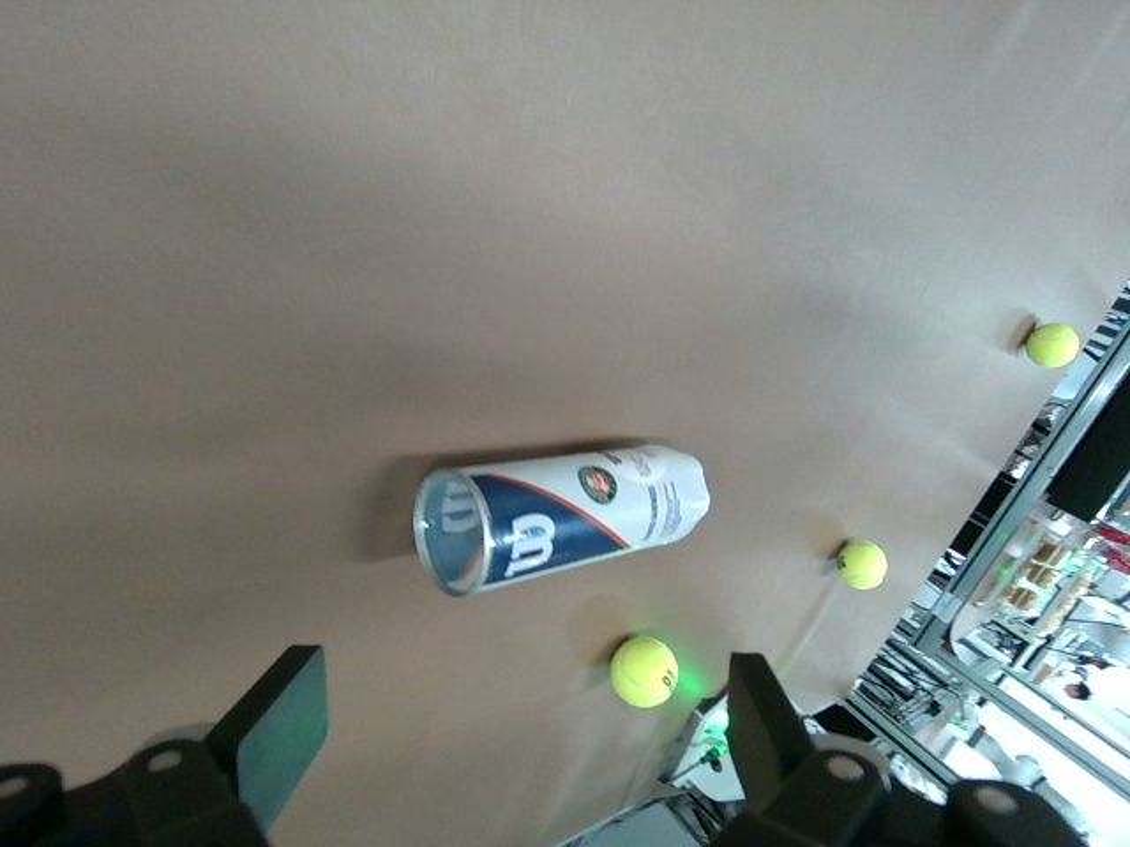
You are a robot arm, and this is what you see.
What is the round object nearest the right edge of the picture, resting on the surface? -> It is a yellow-green tennis ball.
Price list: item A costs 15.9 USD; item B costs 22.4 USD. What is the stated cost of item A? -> 15.9 USD
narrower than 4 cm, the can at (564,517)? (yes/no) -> No.
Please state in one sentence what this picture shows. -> The picture shows a cylindrical container lying on its side on a plain surface with three tennis balls nearby, seen between the dark fingers of a gripper.
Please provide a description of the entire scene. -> A plain, light brownish surface fills most of the view, with several items resting on it and two dark gripper fingers visible along the lower edge. Beyond the tilted edge of the surface, on the right, there is a cluttered indoor area with metal framing and assorted equipment. A green glow is visible near the gripper finger on the right.
